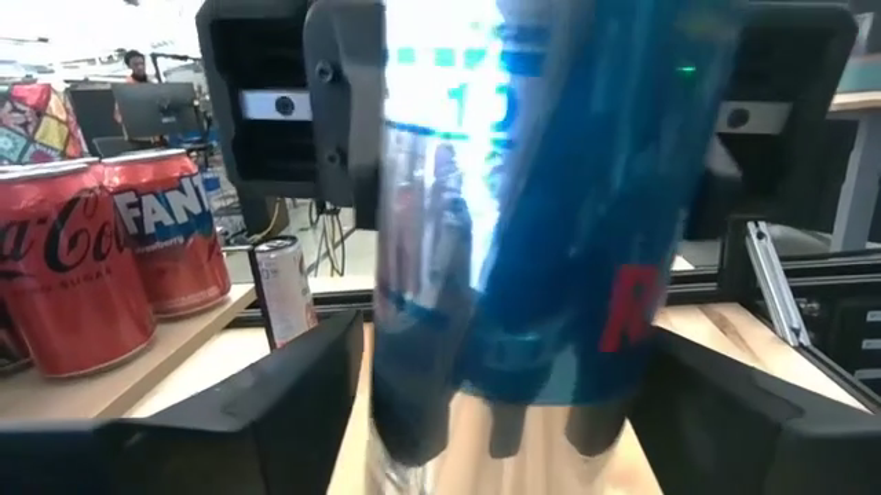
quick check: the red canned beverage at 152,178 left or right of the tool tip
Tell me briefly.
Left for the red canned beverage at 152,178.
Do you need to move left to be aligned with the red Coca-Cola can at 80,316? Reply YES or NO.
YES
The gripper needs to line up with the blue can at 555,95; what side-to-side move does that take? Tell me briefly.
Around 0.4 cm to the right.
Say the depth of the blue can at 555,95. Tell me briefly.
That's 5.5 cm.
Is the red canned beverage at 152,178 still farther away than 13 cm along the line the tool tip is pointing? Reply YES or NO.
YES
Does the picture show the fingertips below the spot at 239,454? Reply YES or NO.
NO.
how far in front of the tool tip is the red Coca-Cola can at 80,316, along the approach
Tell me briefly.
Something like 13.2 cm.
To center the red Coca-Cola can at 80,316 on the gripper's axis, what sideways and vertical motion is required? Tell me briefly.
You'd move 22.3 cm to the left and 6.8 cm down.
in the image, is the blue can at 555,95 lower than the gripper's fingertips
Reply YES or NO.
NO.
